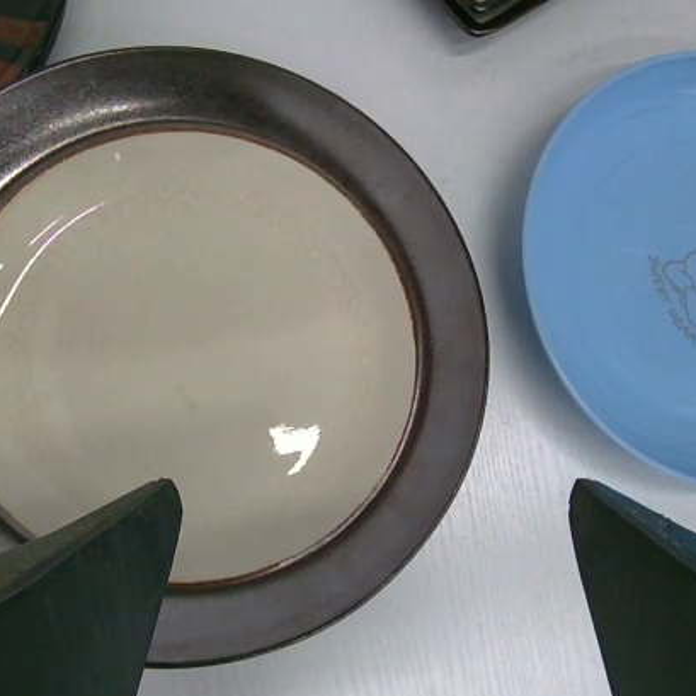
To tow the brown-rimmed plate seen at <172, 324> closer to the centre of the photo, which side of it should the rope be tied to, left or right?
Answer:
Right
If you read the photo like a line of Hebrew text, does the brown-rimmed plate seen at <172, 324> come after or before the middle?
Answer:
After
